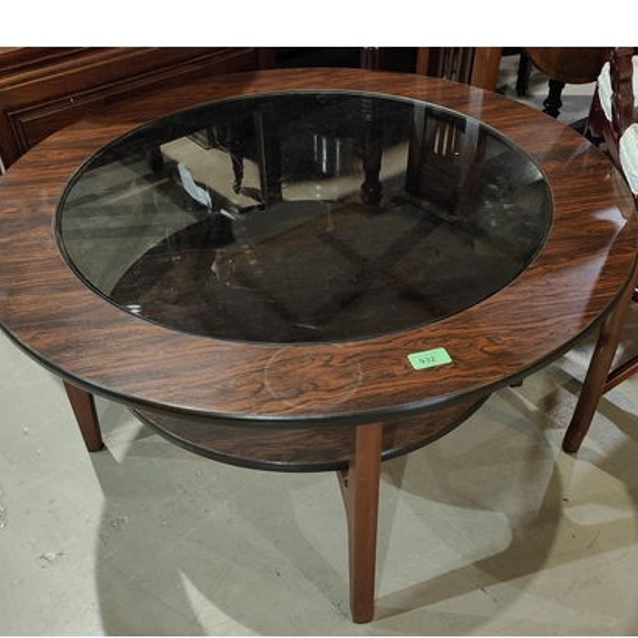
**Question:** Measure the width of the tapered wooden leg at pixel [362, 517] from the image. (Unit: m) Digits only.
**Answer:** 0.04

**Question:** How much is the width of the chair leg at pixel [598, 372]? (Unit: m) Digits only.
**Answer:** 0.04

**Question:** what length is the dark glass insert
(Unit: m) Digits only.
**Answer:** 0.80

